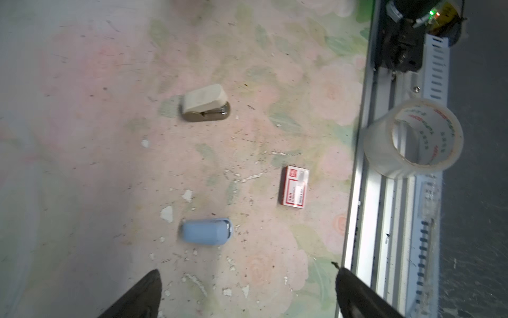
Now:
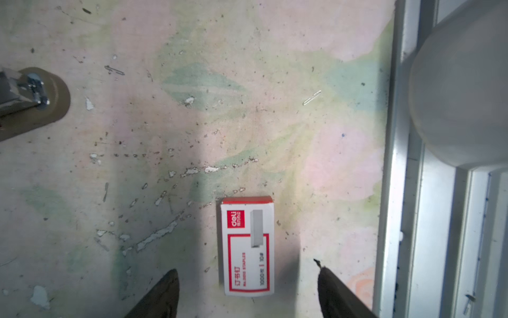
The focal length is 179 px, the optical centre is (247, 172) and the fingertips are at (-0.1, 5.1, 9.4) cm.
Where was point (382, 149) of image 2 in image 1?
[352, 161]
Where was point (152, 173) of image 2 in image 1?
[256, 150]
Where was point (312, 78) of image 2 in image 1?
[327, 128]
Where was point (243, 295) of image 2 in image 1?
[291, 206]
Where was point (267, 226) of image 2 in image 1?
[305, 179]
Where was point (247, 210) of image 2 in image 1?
[298, 170]
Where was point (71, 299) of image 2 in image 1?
[202, 200]
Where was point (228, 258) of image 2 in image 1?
[287, 189]
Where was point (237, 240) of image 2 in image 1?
[292, 182]
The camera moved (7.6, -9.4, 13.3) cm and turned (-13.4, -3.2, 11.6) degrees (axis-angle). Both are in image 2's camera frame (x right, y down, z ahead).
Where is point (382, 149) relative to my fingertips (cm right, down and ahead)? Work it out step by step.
Match in image 1: (352, 161)
Lens distortion: small
Corrected for the turn = (352, 161) rotated by (13.4, 3.2, -11.6) degrees = (363, 92)
Parallax in y = 92 - 149 = -57 px
Pixels from centre = 92 - 172 = -80 px
Depth = (focal length * move down - pixels from centre * move ahead) / parallax = (179 * (-9.4) - (-80) * 13.3) / (-57) = (-1682.6 - (-1064)) / (-57) = -618.6 / (-57) = 10.9 cm
Right of the camera = (x - centre x) * depth / focal length = (382 - 247) * 10.9 / 179 = 8.2 cm
Down from the camera = (y - centre y) * depth / focal length = (149 - 172) * 10.9 / 179 = -1.4 cm
From the fingertips = (right, down, depth) - fingertips = (8.2, -1.4, 10.9) - (-0.1, 5.1, 9.4) = (8.3, -6.5, 1.5) cm
Between the fingers? no
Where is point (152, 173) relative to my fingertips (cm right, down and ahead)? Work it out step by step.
Match in image 1: (256, 150)
Lens distortion: small
Corrected for the turn = (256, 150) rotated by (13.4, 3.2, -11.6) degrees = (258, 103)
Parallax in x = 258 - 152 = 106 px
Pixels from centre = 258 - 247 = 11 px
Depth = (focal length * move right - pixels from centre * move ahead) / parallax = (179 * 7.6 - 11 * 13.3) / 106 = (1360.4 - 146.3) / 106 = 1214.1 / 106 = 11.5 cm
Right of the camera = (x - centre x) * depth / focal length = (152 - 247) * 11.5 / 179 = -6.1 cm
Down from the camera = (y - centre y) * depth / focal length = (173 - 172) * 11.5 / 179 = 0.1 cm
From the fingertips = (right, down, depth) - fingertips = (-6.1, 0.1, 11.5) - (-0.1, 5.1, 9.4) = (-6.0, -5.0, 2.1) cm
Between the fingers? no
